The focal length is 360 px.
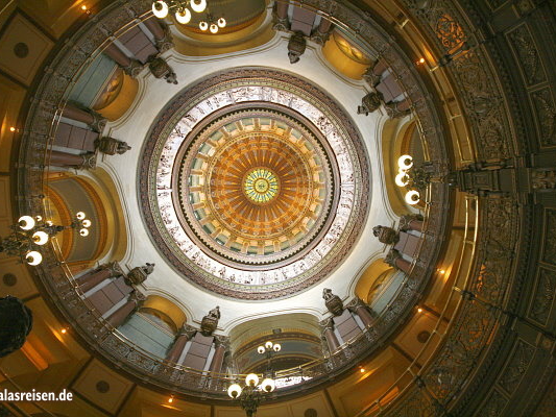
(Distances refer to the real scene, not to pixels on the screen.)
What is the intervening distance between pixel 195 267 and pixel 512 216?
13369mm

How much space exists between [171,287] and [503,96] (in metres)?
14.5

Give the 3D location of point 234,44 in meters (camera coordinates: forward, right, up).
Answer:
(14.03, -1.73, 6.44)

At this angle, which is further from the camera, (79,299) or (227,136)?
(227,136)

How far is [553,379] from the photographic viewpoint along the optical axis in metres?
7.99

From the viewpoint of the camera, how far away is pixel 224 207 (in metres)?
21.9

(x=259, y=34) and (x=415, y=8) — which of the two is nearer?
(x=415, y=8)

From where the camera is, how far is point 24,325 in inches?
249

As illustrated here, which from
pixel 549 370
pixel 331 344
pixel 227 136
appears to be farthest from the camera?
pixel 227 136

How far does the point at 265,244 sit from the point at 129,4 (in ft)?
46.6

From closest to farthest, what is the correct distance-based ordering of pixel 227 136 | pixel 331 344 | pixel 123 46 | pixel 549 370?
pixel 549 370
pixel 123 46
pixel 331 344
pixel 227 136

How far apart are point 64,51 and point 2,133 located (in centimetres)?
300

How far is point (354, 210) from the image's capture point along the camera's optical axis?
56.9ft

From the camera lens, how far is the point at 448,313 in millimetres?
11956

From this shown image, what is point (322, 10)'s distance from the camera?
35.1 feet

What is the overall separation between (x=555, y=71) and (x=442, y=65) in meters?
2.43

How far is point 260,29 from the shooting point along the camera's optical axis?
43.7 ft

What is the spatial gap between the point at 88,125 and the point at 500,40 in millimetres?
12484

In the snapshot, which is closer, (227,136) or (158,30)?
(158,30)

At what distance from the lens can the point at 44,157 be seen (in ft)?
35.7

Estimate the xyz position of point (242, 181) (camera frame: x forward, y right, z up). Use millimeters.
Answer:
(22308, -2224, 1655)

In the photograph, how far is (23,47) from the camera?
9.71 m

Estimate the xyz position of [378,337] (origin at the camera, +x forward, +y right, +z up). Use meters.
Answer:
(12.83, 3.52, -4.55)
